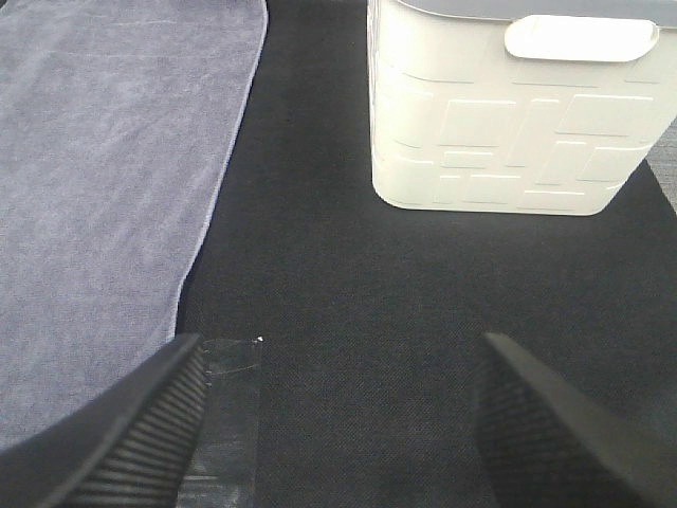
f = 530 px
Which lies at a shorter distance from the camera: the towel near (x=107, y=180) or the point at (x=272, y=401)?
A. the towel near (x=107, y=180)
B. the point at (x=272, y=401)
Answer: B
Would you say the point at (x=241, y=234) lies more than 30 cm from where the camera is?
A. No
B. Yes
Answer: B
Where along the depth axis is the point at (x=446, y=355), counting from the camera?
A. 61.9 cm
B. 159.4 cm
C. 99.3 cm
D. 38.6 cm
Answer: D
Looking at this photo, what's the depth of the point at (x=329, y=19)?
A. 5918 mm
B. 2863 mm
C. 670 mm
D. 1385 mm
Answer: C
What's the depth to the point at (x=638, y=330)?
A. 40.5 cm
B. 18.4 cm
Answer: A
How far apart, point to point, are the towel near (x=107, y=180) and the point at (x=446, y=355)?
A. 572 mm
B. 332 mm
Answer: B
